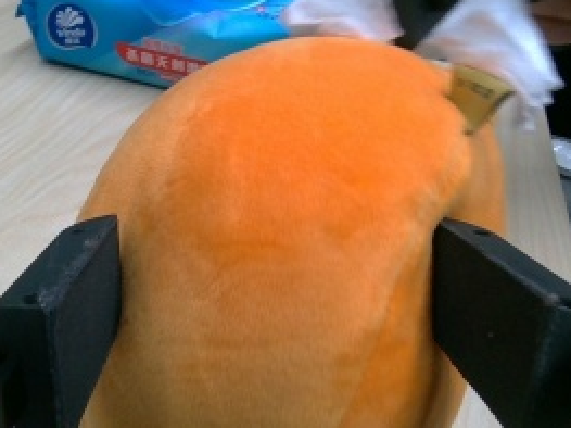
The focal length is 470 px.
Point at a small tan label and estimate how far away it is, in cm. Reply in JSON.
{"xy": [478, 92], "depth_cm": 9.3}
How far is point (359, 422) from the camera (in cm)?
7.7
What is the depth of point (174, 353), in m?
0.081
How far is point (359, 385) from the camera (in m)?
0.077
